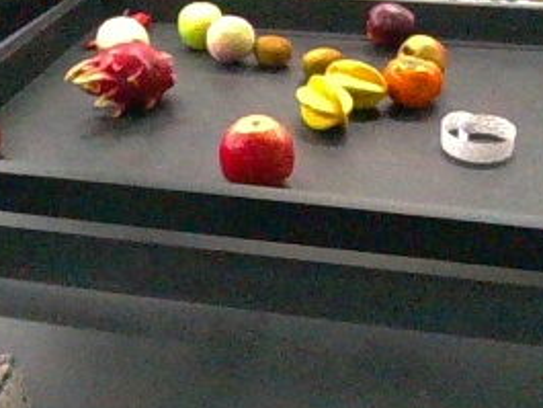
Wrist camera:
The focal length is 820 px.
depth at the yellow starfruit at column 341, row 97: 1163 mm
estimated 3D distance, the dark shelf at column 525, row 193 to the yellow starfruit at column 341, row 97: 297 mm
the surface at column 171, row 173 or the surface at column 310, row 269 farther away: the surface at column 171, row 173
true distance the surface at column 513, row 130 to the surface at column 302, row 144: 292 mm
